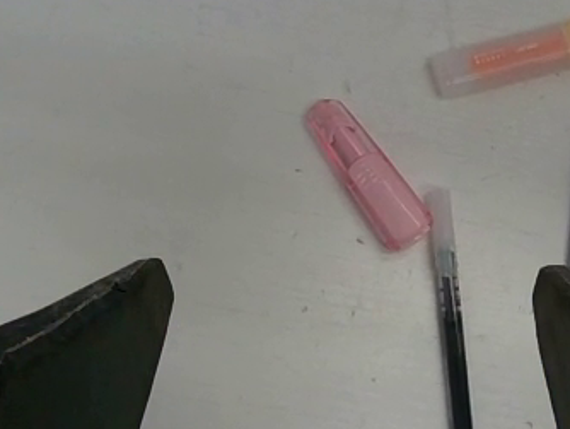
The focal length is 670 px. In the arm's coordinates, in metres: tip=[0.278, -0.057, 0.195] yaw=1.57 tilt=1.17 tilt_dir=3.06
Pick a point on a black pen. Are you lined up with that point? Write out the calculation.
Black pen: at (444, 252)
Going straight down, the gripper lands at: (295, 339)
Error right in the picture ≈ 0.071 m
Error up in the picture ≈ 0.043 m
Picture right, in the arm's axes = (cos(yaw), sin(yaw)) = (cos(1.57), sin(1.57)) = (0.001, 1.000)
Picture up, in the arm's axes = (-sin(yaw), cos(yaw)) = (-1.000, 0.001)
Move = error right * picture right + error up * picture up = 0.071 * (0.001, 1.000) + 0.043 * (-1.000, 0.001) = (-0.043, 0.071) m
Goal = tip + move = (0.278, -0.057) + (-0.043, 0.071) = (0.235, 0.014) m
Distance to move = sqrt((-0.043)^2 + 0.071^2) = 0.083 m
Lined up (within 0.02 m)? 0.083 >= 0.02, so no
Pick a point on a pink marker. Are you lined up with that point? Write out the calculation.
Pink marker: at (388, 200)
Going straight down, the gripper lands at: (295, 339)
Error right in the picture ≈ 0.042 m
Error up in the picture ≈ 0.066 m
Picture right, in the arm's axes = (cos(yaw), sin(yaw)) = (cos(1.57), sin(1.57)) = (0.001, 1.000)
Picture up, in the arm's axes = (-sin(yaw), cos(yaw)) = (-1.000, 0.001)
Move = error right * picture right + error up * picture up = 0.042 * (0.001, 1.000) + 0.066 * (-1.000, 0.001) = (-0.066, 0.042) m
Goal = tip + move = (0.278, -0.057) + (-0.066, 0.042) = (0.212, -0.015) m
Distance to move = sqrt((-0.066)^2 + 0.042^2) = 0.078 m
Lined up (within 0.02 m)? 0.078 >= 0.02, so no
